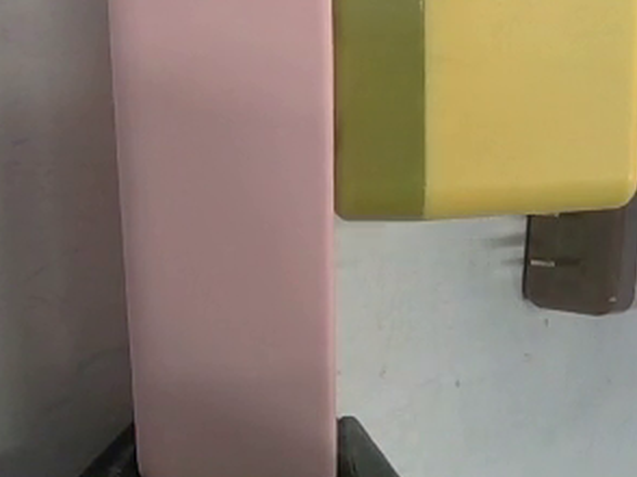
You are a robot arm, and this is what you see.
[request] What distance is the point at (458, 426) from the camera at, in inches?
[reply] 8.7 inches
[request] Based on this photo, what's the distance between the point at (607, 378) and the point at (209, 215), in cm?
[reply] 21.7 centimeters
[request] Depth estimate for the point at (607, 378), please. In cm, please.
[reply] 28.4 centimeters
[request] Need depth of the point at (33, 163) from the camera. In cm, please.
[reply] 12.9 centimeters
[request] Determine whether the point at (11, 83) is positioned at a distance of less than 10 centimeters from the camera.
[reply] nope
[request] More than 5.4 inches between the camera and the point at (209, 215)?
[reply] nope
